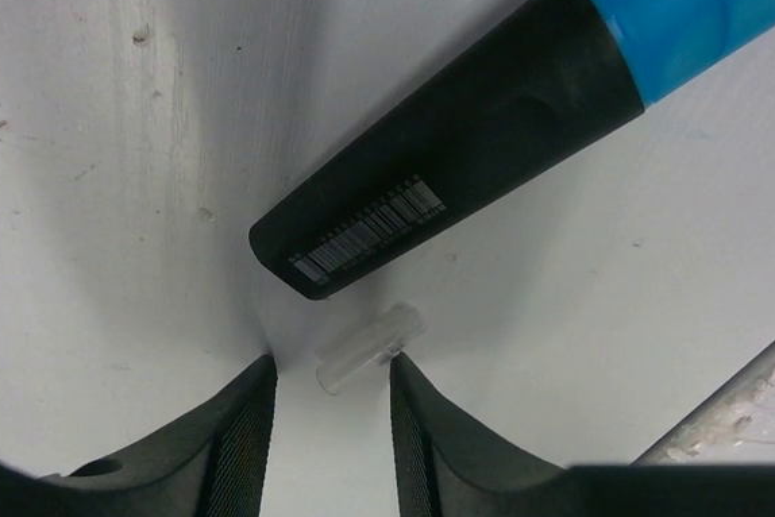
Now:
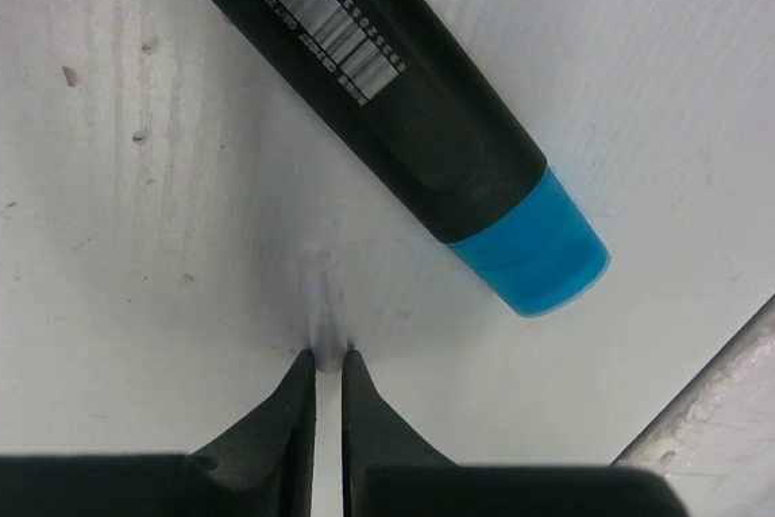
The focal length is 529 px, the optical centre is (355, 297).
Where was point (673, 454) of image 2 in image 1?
[748, 420]
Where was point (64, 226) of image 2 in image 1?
[62, 150]
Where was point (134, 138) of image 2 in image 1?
[134, 38]
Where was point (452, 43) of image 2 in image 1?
moved
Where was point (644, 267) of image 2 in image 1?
[739, 202]
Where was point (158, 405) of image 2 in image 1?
[179, 356]
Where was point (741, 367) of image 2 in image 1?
out of view
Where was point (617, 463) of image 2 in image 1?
[680, 429]
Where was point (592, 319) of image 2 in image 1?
[668, 264]
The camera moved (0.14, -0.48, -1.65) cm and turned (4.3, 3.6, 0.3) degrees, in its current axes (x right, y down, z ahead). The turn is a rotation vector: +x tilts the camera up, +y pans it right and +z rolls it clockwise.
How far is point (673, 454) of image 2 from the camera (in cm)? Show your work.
In image 1: (748, 420)
Lens distortion: small
With the camera's turn undone = (748, 420) rotated by (-4.3, -3.6, -0.3) degrees = (706, 454)
Disparity in x = 706 − 673 = 33 px
Pixels from centre = 706 − 355 = 351 px
Depth = (focal length × move right − pixels from centre × move ahead) / disparity = (529 × 0.14 − 351 × (-1.65)) / 33 = (74.06 − (-579.15)) / 33 = 653.21 / 33 = 19.8 cm
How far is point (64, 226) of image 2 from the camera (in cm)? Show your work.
In image 1: (62, 150)
Lens distortion: small
With the camera's turn undone = (62, 150) rotated by (-4.3, -3.6, -0.3) degrees = (22, 189)
Disparity in x = 22 − 64 = -42 px
Pixels from centre = 22 − 355 = -333 px
Depth = (focal length × move right − pixels from centre × move ahead) / disparity = (529 × 0.14 − (-333) × (-1.65)) / (-42) = (74.06 − 549.45) / (-42) = -475.39 / (-42) = 11.3 cm
